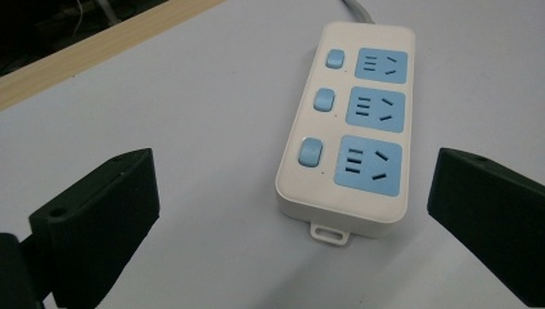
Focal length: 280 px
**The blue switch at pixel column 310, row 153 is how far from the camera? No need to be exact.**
16 cm

